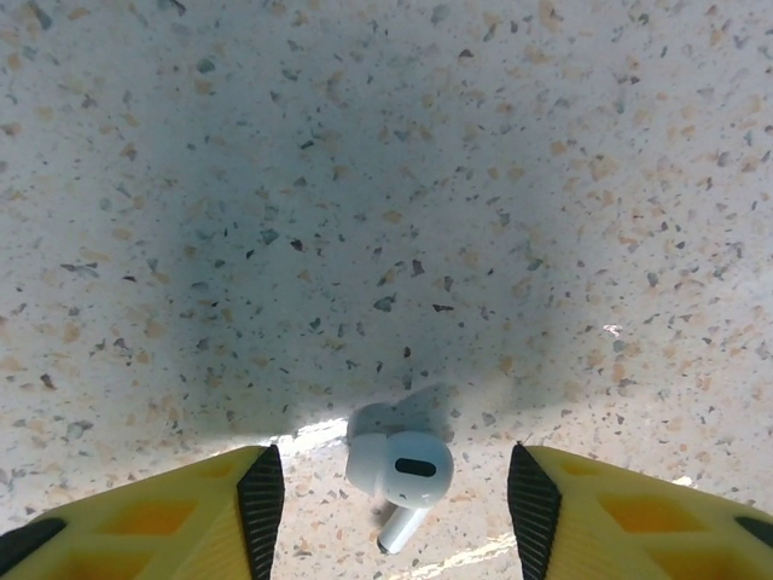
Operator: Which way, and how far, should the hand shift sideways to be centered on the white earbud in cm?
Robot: right: 0.2cm
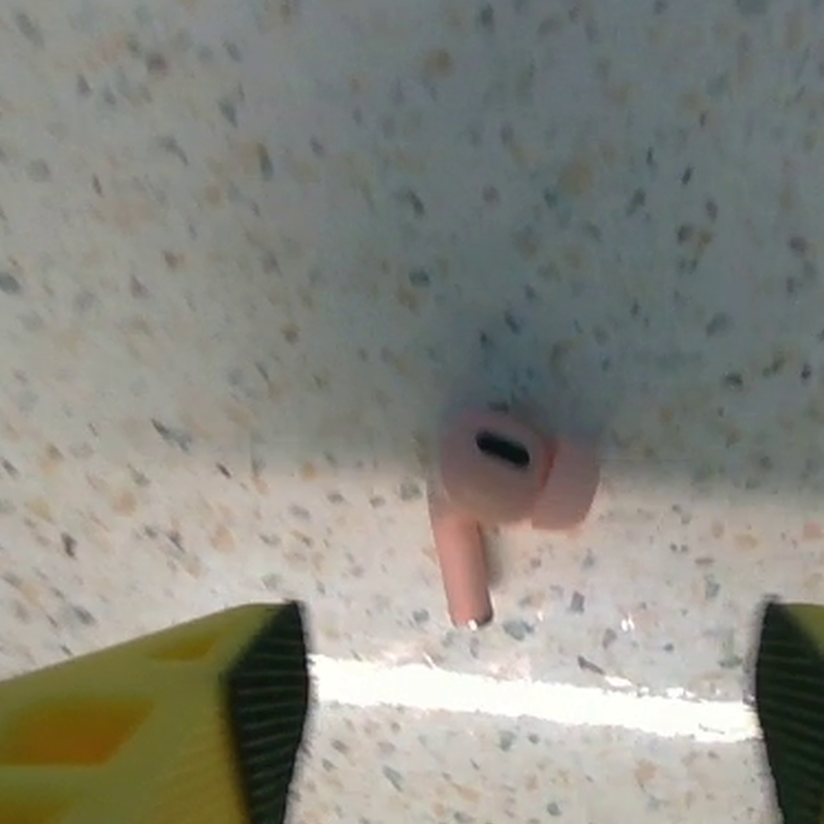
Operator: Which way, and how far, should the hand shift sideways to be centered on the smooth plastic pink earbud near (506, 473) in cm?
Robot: left: 0.3cm
